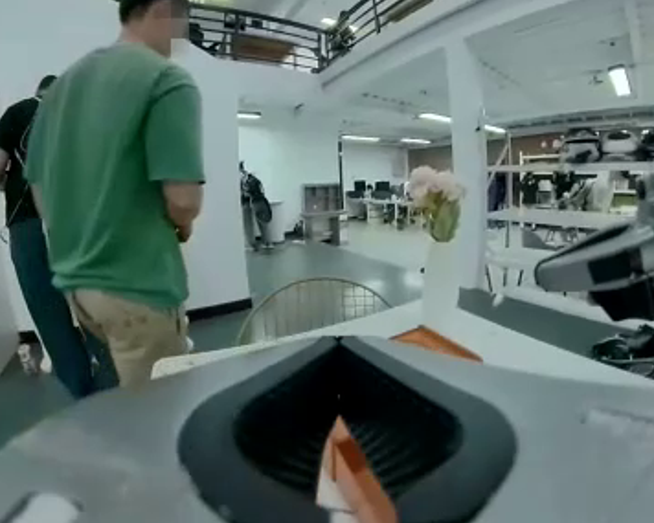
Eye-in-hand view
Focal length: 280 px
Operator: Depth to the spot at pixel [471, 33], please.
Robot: Maybe 168.0 cm.
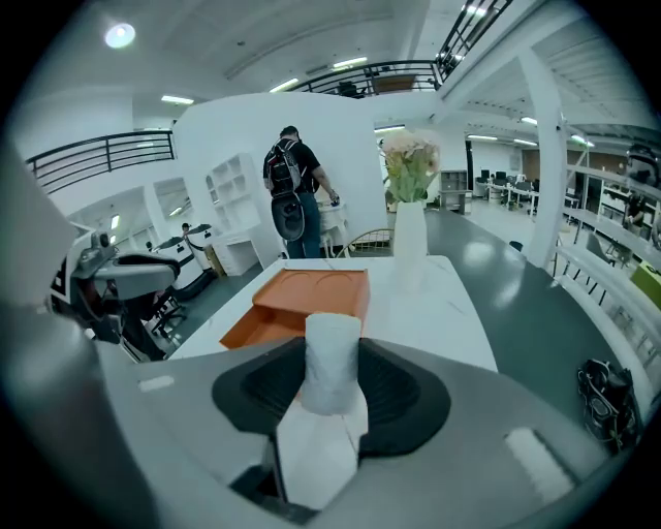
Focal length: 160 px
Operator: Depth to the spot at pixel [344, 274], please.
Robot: Maybe 35.7 cm.
